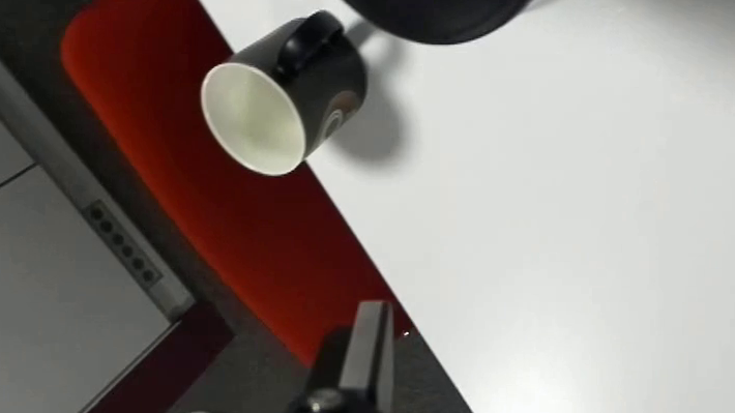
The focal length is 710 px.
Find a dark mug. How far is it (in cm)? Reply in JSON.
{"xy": [274, 121], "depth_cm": 54.6}
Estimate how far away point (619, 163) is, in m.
0.50
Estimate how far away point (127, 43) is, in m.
0.66
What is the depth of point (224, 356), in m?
2.41
